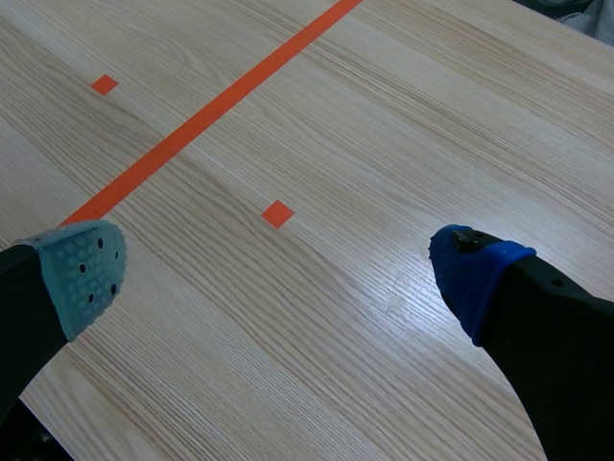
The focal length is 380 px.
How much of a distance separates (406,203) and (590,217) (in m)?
0.162

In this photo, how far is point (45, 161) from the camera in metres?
0.315

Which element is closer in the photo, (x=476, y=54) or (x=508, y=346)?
(x=508, y=346)

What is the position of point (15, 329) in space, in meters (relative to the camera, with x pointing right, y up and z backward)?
(-0.061, -0.021, -0.076)

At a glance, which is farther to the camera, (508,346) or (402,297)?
(402,297)

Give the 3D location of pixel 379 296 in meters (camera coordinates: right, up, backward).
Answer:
(0.050, -0.051, -0.283)

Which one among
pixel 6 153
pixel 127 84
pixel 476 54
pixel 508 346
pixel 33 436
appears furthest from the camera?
pixel 476 54

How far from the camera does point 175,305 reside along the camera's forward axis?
27.2cm

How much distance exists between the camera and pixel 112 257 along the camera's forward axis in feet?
0.339

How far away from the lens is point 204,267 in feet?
0.935

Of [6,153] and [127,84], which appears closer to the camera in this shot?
[6,153]

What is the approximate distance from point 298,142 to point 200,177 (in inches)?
3.58

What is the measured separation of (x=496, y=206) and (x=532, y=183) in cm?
4.6

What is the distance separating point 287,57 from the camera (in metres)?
0.382

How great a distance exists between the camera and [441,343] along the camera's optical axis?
27.1cm

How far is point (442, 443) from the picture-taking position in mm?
244

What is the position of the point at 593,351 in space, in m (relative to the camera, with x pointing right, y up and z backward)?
(0.047, -0.021, -0.063)

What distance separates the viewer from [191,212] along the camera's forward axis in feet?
0.995

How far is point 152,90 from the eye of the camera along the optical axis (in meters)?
0.354

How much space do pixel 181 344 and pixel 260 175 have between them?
0.148 m

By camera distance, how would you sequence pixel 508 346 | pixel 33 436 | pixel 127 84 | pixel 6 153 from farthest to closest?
pixel 127 84 → pixel 6 153 → pixel 33 436 → pixel 508 346

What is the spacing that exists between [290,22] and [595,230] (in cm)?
35.9

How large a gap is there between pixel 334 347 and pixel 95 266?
198mm
